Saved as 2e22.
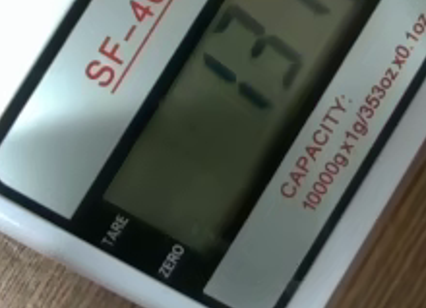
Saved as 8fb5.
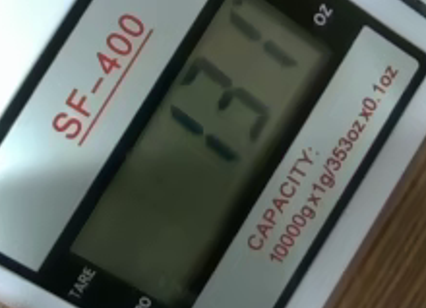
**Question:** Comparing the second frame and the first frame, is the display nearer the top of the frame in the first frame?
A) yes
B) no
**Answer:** A

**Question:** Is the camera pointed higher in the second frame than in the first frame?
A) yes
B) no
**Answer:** A

